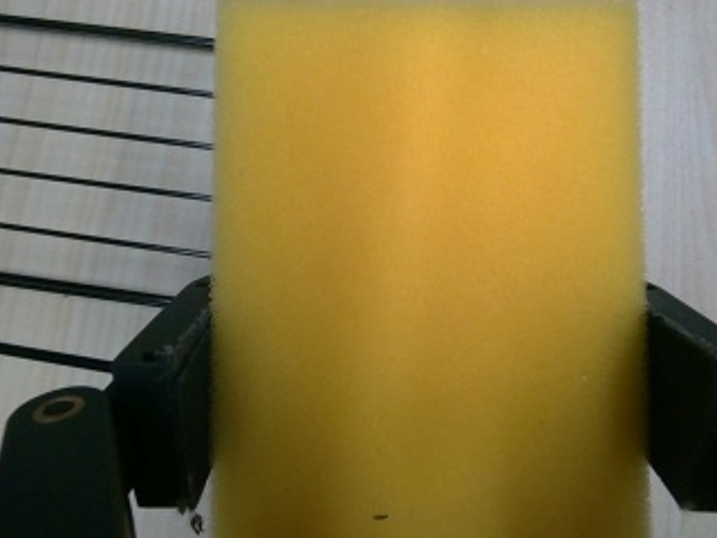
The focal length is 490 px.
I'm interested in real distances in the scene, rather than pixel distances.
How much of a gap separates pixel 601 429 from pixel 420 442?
28 millimetres

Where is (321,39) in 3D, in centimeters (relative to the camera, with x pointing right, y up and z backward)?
(-0.5, 3.2, -6.9)

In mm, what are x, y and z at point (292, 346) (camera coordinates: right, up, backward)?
(-10, -11, -71)

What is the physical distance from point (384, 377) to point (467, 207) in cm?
2.7

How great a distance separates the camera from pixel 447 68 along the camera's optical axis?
0.068 metres

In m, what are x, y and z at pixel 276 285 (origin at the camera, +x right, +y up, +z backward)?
(-0.012, -0.002, -0.071)

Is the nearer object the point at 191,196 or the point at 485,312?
the point at 485,312

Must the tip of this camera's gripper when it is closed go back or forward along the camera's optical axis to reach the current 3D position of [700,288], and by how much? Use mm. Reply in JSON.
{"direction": "forward", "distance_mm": 66}

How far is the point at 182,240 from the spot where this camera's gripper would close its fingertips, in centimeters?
11.6

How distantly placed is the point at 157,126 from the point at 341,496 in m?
0.175

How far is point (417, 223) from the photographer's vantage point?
0.227 ft

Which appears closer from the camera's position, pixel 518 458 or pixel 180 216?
pixel 518 458

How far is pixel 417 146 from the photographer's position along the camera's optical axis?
0.069m

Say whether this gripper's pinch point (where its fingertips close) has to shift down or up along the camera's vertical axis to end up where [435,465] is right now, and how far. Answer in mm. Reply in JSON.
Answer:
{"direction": "down", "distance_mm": 21}

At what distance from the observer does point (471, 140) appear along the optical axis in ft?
0.226

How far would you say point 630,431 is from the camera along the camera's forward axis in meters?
0.075

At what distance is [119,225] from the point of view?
0.194 meters

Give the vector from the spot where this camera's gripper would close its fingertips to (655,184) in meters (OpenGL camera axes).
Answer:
(0.102, 0.040, -0.071)

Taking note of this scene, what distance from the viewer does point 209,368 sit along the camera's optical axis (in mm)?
79

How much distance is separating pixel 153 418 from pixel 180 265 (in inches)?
5.19

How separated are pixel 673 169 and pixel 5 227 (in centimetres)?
26.6

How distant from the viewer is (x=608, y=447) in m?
0.072

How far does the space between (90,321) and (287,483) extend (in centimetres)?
15.1

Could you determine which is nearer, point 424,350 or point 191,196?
point 424,350

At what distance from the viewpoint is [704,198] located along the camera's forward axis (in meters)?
0.183
